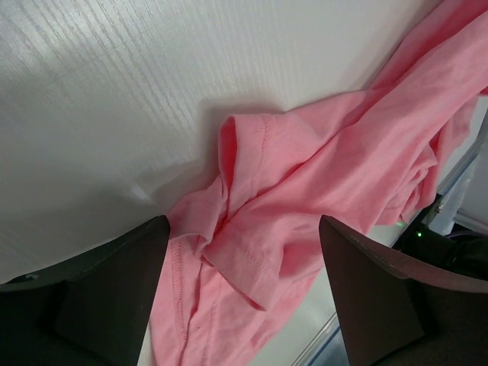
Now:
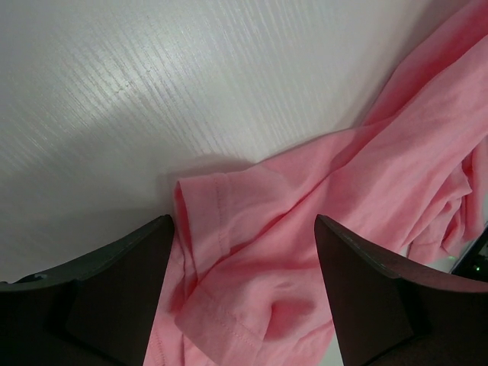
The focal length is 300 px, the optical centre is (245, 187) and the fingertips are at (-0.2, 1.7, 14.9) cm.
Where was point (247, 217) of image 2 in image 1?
[276, 161]
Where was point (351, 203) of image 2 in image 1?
[360, 157]
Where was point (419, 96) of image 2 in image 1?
[423, 64]
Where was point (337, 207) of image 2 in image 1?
[347, 161]
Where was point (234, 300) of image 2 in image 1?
[263, 238]
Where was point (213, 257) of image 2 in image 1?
[244, 197]
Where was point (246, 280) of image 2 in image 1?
[271, 220]
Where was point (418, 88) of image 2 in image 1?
[417, 59]
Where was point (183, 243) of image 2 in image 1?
[223, 181]
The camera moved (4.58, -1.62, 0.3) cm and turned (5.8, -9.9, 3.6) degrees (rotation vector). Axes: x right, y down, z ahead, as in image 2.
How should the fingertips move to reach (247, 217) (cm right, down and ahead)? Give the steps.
Match in image 1: (276, 161)
Lens distortion: small
With the camera's turn undone = (276, 161) rotated by (-5.8, 9.9, -3.6) degrees = (329, 188)
Shift in x = 329 - 247 = 82 px
Pixels from centre = 329 - 245 = 84 px
Depth = (focal length * move right - pixels from centre * move ahead) / shift = (300 * 4.58 - 84 * 0.3) / 82 = (1374 - 25.2) / 82 = 1348.8 / 82 = 16.4 cm
Right of the camera = (x - centre x) * depth / focal length = (247 - 245) * 16.4 / 300 = 0.1 cm
Down from the camera = (y - centre y) * depth / focal length = (217 - 187) * 16.4 / 300 = 1.6 cm
Offset = (right, down, depth) - fingertips = (0.1, 1.6, 16.4) - (-0.2, 1.7, 14.9) = (0.3, -0.1, 1.5) cm
Would the fingertips close on that exact spot? maybe
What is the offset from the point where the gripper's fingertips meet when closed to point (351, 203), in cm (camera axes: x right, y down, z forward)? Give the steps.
Match in image 1: (360, 157)
Lens distortion: small
With the camera's turn undone = (360, 157) rotated by (-5.8, 9.9, -3.6) degrees = (422, 177)
Shift in x = 422 - 351 = 71 px
Pixels from centre = 422 - 245 = 177 px
Depth = (focal length * move right - pixels from centre * move ahead) / shift = (300 * 4.58 - 177 * 0.3) / 71 = (1374 - 53.1) / 71 = 1320.9 / 71 = 18.6 cm
Right of the camera = (x - centre x) * depth / focal length = (351 - 245) * 18.6 / 300 = 6.6 cm
Down from the camera = (y - centre y) * depth / focal length = (203 - 187) * 18.6 / 300 = 1.0 cm
Offset = (right, down, depth) - fingertips = (6.6, 1.0, 18.6) - (-0.2, 1.7, 14.9) = (6.8, -0.7, 3.7) cm
Would the fingertips close on that exact spot? no
